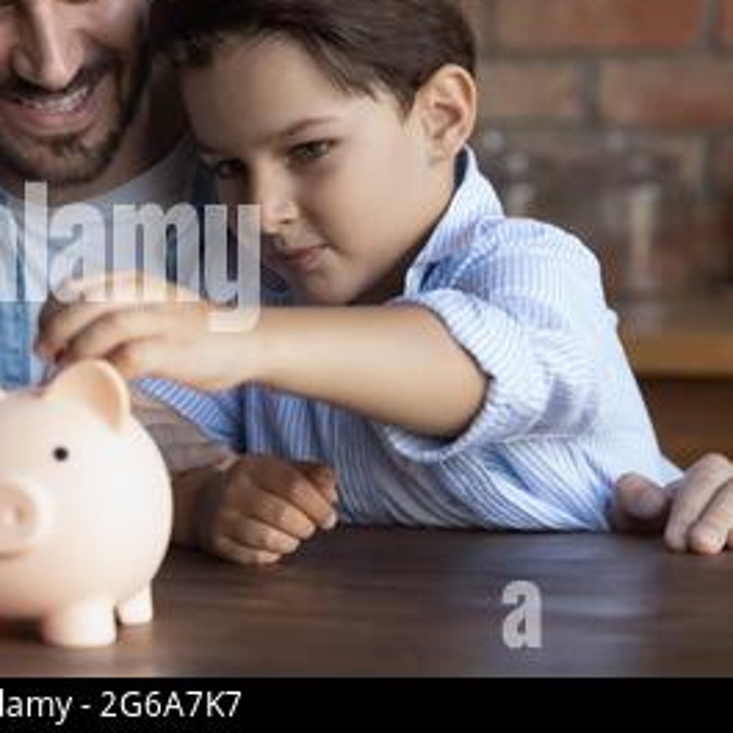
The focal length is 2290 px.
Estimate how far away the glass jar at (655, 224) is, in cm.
288.1
